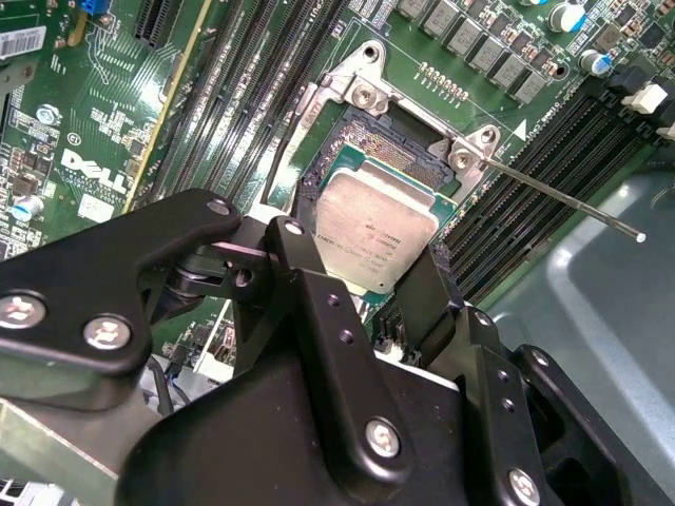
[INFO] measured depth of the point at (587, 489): 9 cm.
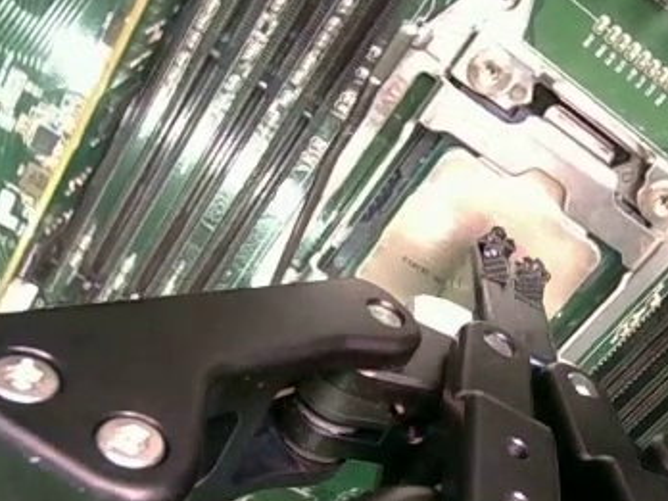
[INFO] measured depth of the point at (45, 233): 16 cm.
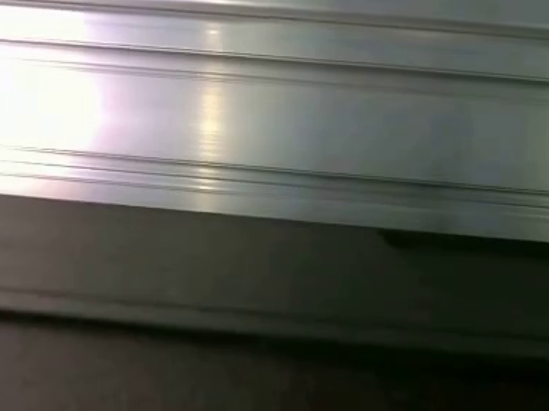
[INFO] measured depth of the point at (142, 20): 24 cm.
